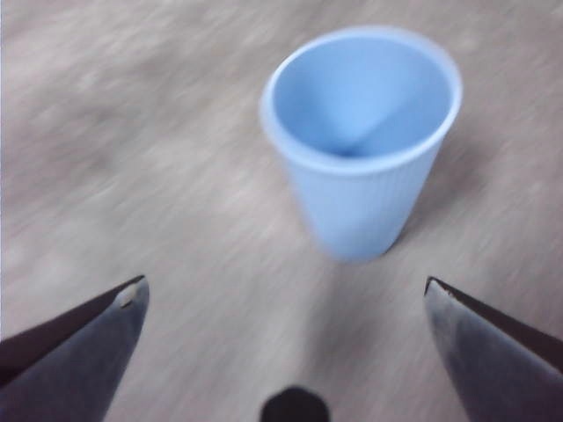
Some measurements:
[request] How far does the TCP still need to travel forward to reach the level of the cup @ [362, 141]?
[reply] about 107 millimetres
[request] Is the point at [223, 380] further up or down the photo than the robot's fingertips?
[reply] down
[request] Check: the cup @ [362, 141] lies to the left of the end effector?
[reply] nope
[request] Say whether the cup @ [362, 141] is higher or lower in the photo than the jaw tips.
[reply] higher
